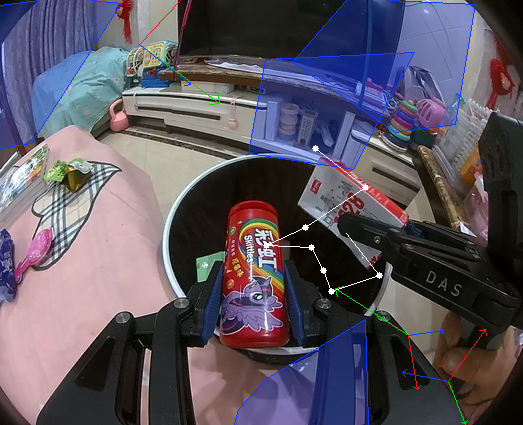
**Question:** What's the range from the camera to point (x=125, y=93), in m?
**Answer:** 1.079 metres

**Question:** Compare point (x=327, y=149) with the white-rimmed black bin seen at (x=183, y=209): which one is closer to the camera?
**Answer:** the white-rimmed black bin seen at (x=183, y=209)

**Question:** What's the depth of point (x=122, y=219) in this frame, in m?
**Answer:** 0.187 metres

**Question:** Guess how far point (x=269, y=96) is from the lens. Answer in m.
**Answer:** 0.893 metres

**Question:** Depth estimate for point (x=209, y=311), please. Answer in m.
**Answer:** 0.077 metres

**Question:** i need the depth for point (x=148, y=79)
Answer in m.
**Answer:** 1.027 metres

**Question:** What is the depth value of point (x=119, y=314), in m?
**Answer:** 0.063 metres

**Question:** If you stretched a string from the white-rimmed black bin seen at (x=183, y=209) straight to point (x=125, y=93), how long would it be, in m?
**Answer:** 1.542 metres

